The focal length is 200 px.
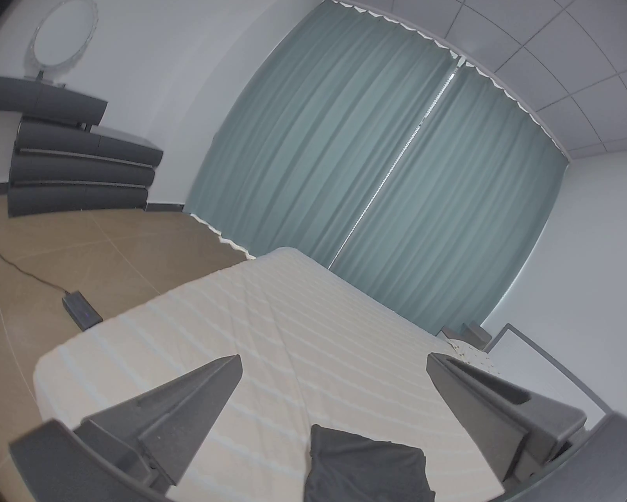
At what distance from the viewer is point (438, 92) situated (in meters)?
1.335

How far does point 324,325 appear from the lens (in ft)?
2.467

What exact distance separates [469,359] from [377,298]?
917mm

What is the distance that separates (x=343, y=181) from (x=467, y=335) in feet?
6.282

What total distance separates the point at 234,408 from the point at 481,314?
2.266m

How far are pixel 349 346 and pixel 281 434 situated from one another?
1.474 feet

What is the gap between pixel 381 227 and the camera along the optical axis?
1.639 metres

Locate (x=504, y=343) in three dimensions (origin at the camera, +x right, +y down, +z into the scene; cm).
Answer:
(160.1, 77.4, 116.9)

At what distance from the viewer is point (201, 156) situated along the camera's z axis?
1.776m

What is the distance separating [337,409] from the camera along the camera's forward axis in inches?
16.21

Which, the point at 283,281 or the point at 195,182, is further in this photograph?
the point at 195,182

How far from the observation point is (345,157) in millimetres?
1603

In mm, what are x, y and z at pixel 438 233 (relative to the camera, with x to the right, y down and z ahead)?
(1073, -163, 1549)

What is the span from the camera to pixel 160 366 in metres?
0.295

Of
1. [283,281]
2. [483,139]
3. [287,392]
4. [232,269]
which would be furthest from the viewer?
[483,139]

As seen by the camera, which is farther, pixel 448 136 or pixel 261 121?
pixel 261 121

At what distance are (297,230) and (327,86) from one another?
1.342 metres

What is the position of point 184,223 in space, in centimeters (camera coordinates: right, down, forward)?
(-123.0, -26.5, 177.6)

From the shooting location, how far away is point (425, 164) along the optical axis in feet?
4.852

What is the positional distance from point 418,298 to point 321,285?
1.083 metres

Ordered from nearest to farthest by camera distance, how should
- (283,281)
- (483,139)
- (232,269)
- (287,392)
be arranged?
(287,392)
(232,269)
(283,281)
(483,139)

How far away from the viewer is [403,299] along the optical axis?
1697mm

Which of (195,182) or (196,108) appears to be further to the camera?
(195,182)
